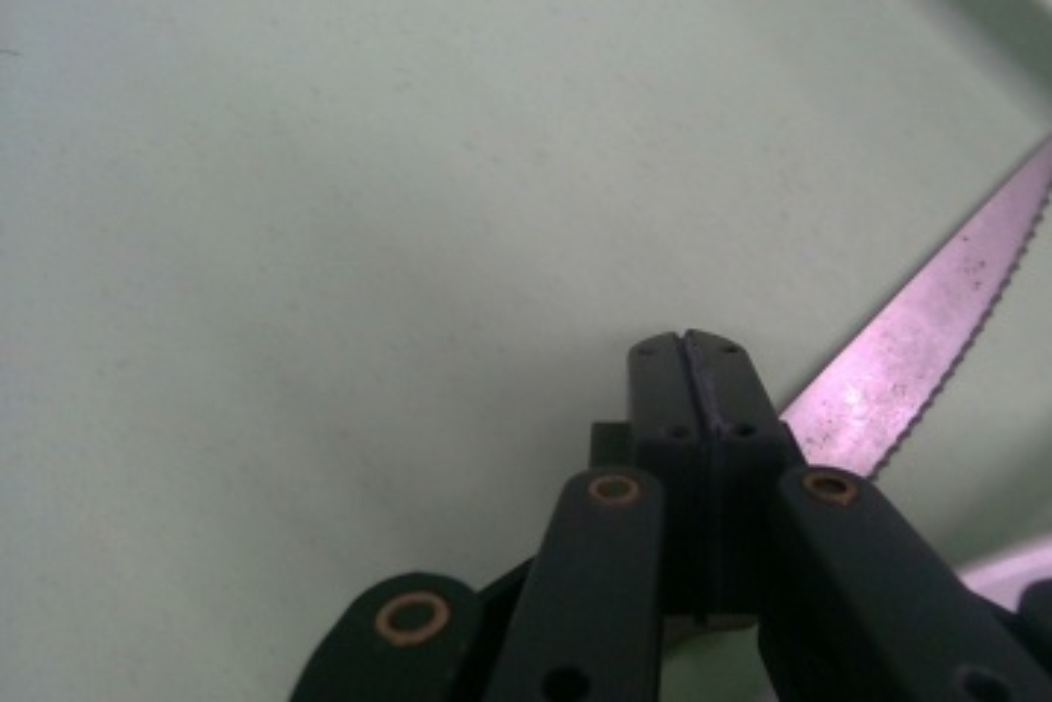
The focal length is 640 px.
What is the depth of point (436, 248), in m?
0.119
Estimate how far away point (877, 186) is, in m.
0.111
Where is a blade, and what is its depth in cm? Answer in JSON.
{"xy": [850, 415], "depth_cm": 10.7}
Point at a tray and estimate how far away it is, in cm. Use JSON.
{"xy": [365, 210], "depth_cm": 12.1}
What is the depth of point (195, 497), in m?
0.121
